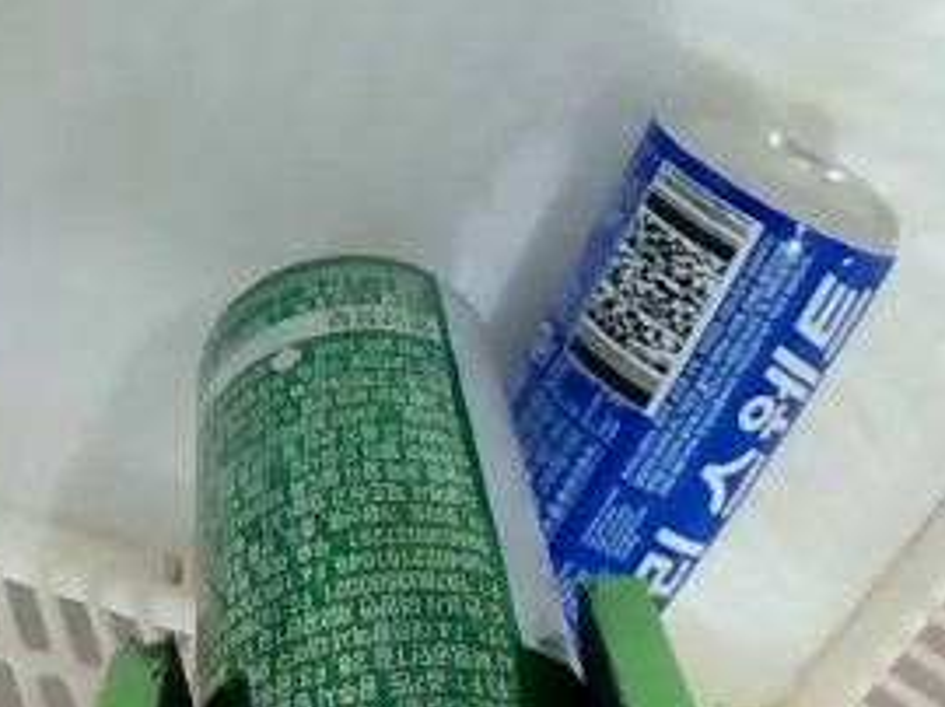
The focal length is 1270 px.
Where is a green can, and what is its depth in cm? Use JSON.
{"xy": [362, 586], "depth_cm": 14.0}
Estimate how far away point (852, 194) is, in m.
0.223
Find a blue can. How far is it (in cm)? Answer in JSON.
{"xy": [705, 344], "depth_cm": 21.3}
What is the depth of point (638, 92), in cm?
24.2
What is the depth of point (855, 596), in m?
0.312
